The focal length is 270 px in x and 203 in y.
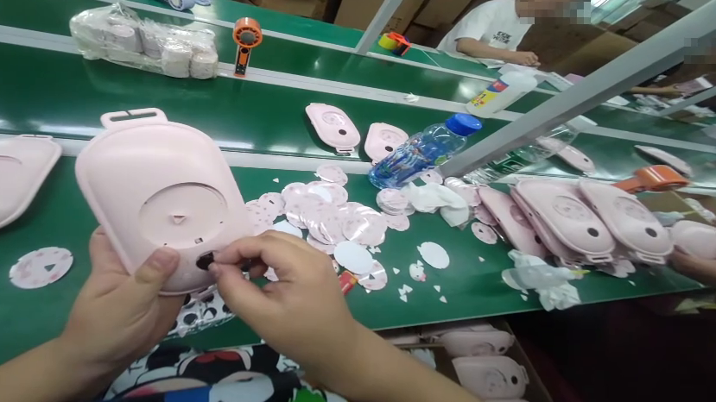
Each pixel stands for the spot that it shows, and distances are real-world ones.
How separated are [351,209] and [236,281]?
28.5 centimetres

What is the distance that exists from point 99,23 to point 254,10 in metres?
0.666

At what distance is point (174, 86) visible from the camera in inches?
19.18

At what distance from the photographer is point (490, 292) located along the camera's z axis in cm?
51.2

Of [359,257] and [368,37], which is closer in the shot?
[359,257]

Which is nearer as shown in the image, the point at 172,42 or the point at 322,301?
the point at 322,301

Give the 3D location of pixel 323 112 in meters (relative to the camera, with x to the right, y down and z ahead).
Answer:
(-0.069, -0.251, 0.552)

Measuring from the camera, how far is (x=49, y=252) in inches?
9.86

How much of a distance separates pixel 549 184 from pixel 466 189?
0.137 metres

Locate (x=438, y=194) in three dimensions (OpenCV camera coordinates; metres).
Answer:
(0.135, -0.020, 0.527)

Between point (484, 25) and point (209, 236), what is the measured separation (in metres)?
1.856

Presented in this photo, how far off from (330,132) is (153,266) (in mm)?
437

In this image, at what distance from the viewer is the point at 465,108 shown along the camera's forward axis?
2.993 feet

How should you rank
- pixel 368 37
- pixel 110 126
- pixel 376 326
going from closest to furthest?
pixel 110 126
pixel 376 326
pixel 368 37

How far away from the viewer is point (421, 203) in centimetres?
51.6

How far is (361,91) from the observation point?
28.04 inches

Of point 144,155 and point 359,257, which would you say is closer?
point 144,155

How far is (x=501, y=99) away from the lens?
2.840 feet

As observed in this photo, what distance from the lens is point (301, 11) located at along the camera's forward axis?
4.371 ft

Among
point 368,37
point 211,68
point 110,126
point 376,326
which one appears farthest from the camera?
point 368,37

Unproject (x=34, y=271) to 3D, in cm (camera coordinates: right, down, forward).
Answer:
(-33.8, 10.4, 24.1)

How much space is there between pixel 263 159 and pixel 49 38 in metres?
0.612

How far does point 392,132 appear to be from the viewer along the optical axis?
0.604m
